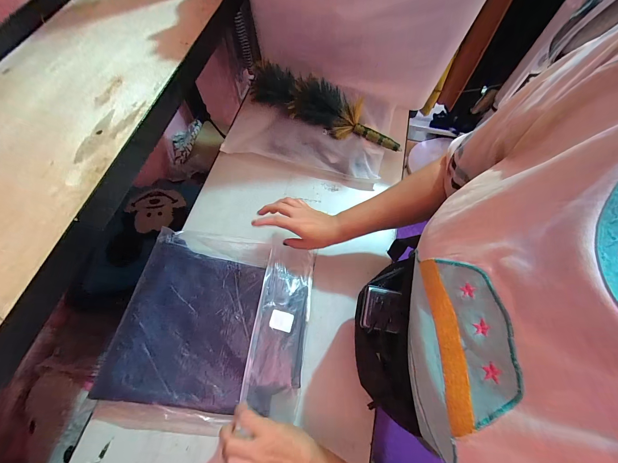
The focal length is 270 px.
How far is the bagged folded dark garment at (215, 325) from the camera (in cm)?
47.9
